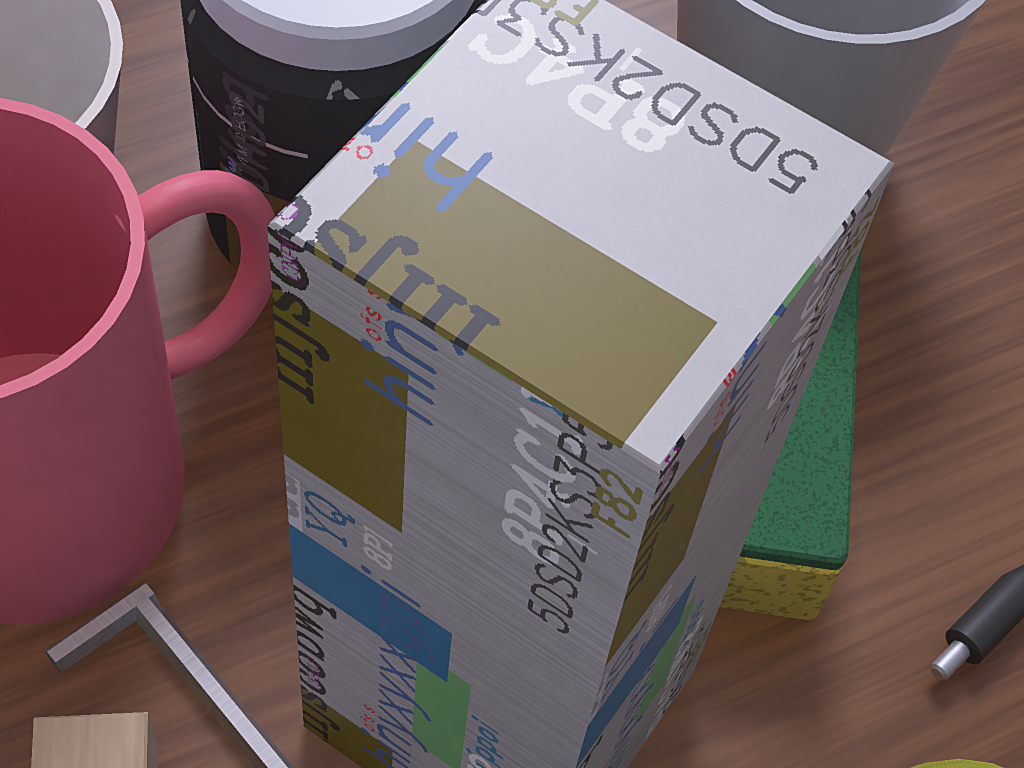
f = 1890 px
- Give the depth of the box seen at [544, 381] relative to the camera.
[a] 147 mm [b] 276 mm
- [b]
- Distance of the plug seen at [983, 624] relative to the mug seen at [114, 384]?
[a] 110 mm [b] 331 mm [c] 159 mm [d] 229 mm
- [d]
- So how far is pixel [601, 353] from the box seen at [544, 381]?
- 10 mm
